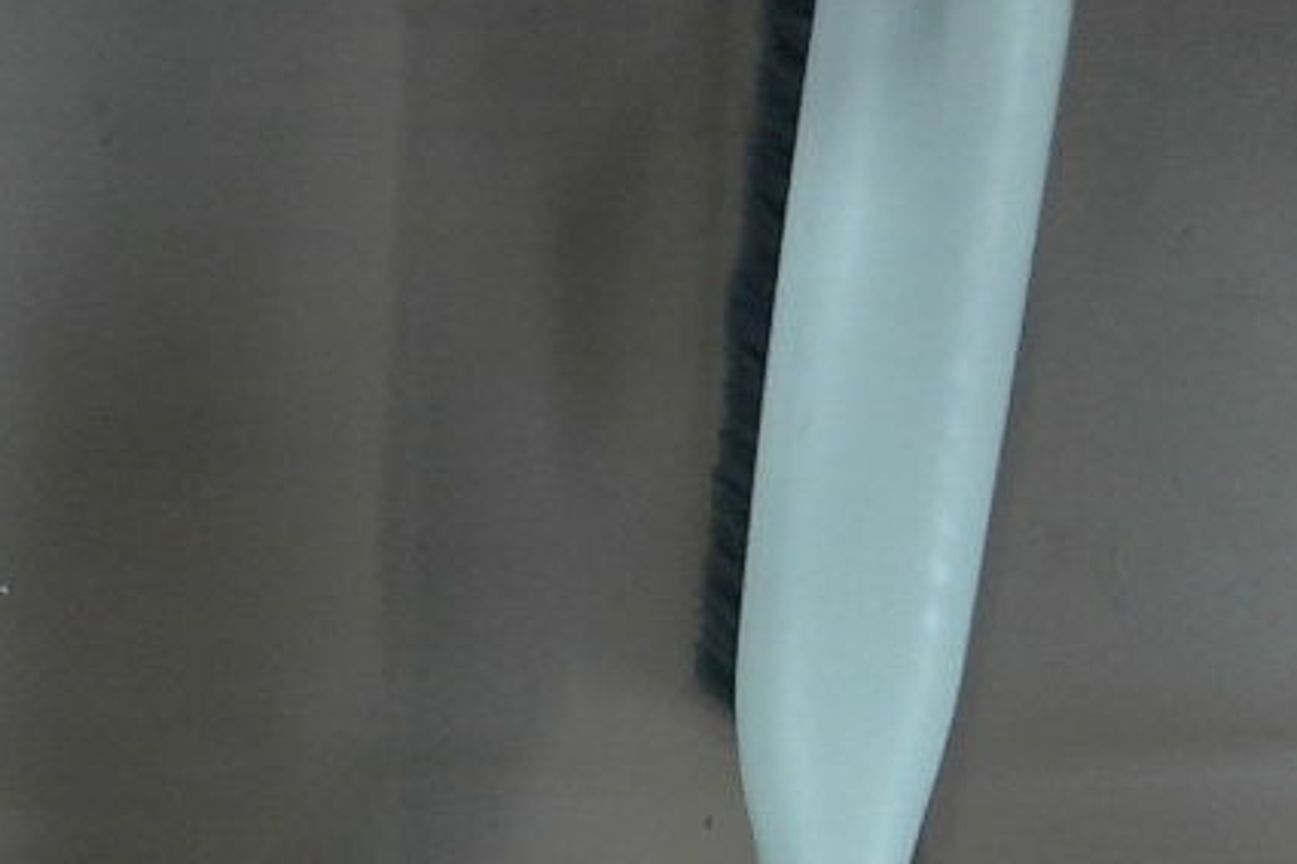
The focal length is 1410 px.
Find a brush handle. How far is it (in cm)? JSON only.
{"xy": [941, 19], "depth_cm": 19.8}
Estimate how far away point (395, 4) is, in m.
0.25
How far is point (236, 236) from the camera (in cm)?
25.4
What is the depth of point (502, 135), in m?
0.25
